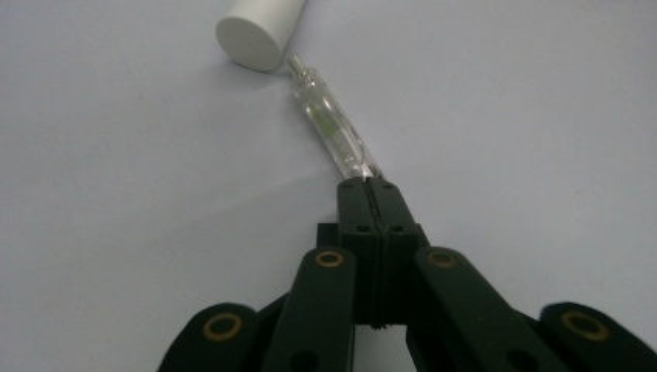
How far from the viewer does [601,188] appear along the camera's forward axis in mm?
128

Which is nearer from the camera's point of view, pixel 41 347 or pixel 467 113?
pixel 41 347

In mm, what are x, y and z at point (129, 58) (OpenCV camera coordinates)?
(-79, -51, 133)

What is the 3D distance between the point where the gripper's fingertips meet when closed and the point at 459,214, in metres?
0.037

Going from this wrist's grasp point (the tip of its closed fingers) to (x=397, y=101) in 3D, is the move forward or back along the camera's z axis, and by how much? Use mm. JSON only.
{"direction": "forward", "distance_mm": 22}

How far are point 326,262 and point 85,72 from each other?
12.6 cm

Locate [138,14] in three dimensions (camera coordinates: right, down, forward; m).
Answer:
(-0.081, -0.073, 0.141)

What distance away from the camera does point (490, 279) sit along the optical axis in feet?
0.367

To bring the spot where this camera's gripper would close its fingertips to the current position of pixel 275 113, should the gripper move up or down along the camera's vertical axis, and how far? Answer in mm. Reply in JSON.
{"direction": "up", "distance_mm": 35}

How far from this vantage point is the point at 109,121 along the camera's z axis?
12.2 centimetres

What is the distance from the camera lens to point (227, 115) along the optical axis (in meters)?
0.127

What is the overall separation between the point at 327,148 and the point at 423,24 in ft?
0.261

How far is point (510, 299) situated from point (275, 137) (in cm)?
9.9

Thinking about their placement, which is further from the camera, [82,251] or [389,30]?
[389,30]

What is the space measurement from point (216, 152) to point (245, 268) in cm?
4.3

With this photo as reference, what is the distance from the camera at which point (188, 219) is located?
0.366 ft

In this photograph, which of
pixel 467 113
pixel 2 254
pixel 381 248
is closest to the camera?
pixel 381 248

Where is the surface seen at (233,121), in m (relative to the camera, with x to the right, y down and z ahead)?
(-0.036, -0.024, 0.126)

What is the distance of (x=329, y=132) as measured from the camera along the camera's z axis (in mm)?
113

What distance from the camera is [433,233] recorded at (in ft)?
0.382

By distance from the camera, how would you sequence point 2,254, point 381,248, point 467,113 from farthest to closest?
point 467,113
point 2,254
point 381,248

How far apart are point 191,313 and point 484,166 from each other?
0.114m

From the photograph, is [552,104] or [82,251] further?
[552,104]

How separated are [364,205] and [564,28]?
149 millimetres

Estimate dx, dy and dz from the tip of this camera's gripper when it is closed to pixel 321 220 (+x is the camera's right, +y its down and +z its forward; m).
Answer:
(-0.012, 0.004, 0.001)

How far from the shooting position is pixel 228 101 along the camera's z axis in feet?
0.424

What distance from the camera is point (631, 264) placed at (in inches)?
4.63
